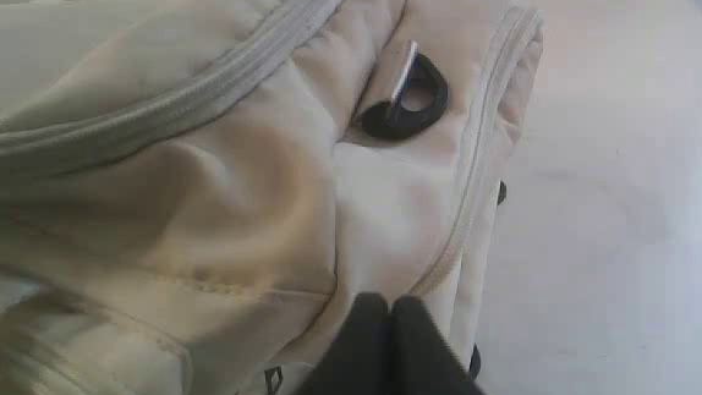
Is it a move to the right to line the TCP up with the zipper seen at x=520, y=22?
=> yes
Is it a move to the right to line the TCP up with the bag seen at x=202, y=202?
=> no
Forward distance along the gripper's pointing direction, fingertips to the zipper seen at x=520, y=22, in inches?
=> 6.9 in
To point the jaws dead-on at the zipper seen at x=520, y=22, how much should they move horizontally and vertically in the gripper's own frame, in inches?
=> right: 2.4 in and up: 1.7 in
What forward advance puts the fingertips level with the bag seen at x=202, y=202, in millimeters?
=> 43 mm
